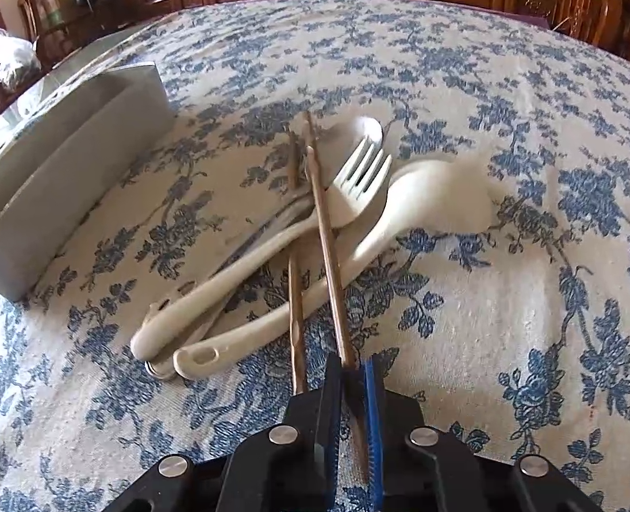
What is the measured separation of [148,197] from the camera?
0.215 m

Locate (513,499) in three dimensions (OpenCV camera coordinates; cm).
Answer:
(4.2, 5.2, 5.4)

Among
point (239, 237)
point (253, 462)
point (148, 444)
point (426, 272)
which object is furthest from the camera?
point (239, 237)

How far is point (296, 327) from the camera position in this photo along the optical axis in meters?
0.137

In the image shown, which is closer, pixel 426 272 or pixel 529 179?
pixel 426 272

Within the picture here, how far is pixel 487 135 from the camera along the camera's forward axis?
21.3 centimetres

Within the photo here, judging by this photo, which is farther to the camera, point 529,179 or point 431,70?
point 431,70

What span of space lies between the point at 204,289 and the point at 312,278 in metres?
0.048

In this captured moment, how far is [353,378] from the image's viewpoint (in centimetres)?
11.9

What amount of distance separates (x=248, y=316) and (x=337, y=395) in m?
0.067

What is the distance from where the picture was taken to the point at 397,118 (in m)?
0.233

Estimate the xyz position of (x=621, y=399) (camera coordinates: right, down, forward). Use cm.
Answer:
(13.0, 6.0, 10.0)

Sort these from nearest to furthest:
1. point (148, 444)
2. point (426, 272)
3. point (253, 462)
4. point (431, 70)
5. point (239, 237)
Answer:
point (253, 462) < point (148, 444) < point (426, 272) < point (239, 237) < point (431, 70)

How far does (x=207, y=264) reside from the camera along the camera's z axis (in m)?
0.172

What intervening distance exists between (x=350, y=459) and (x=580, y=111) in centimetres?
33.0

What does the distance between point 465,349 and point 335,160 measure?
4.81 inches

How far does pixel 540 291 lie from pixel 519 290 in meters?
0.011

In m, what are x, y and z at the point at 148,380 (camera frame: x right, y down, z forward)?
(-0.076, 0.053, 0.138)

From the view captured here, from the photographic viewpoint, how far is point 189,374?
12.3cm

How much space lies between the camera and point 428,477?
65 millimetres

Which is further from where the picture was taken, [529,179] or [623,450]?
[529,179]

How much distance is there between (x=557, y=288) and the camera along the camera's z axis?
0.451 ft

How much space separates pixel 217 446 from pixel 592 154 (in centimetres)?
29.7
